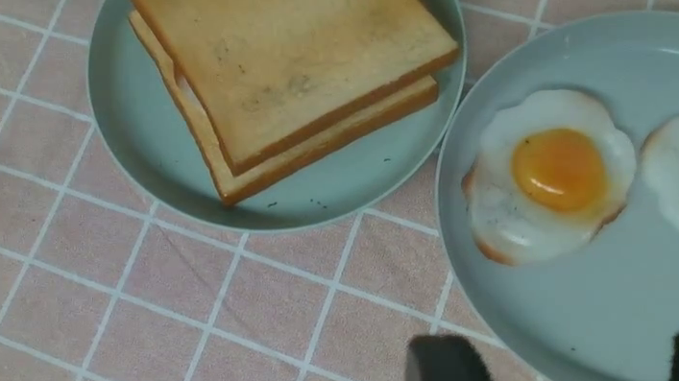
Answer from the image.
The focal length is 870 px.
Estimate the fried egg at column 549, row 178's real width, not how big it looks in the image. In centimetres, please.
about 7.9 centimetres
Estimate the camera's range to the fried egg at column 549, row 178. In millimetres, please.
about 393 millimetres
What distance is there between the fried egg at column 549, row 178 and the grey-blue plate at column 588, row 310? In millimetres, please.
about 60 millimetres
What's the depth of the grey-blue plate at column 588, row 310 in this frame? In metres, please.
about 0.380 metres
